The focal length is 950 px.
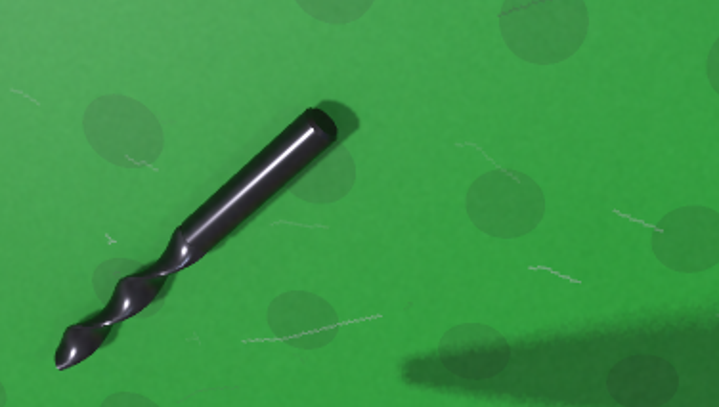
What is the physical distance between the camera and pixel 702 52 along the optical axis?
0.408 ft

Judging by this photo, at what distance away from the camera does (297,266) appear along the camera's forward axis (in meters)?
0.154

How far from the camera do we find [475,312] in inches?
6.00

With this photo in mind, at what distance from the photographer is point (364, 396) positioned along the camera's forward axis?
6.51 inches

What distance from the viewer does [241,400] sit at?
171mm

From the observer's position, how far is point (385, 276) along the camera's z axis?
15.2 centimetres

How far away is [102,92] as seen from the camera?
0.145m

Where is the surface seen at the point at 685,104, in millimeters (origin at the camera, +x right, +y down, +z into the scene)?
(45, -14, 128)

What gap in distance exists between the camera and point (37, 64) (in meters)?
0.145

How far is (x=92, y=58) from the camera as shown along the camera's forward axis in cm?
14.3
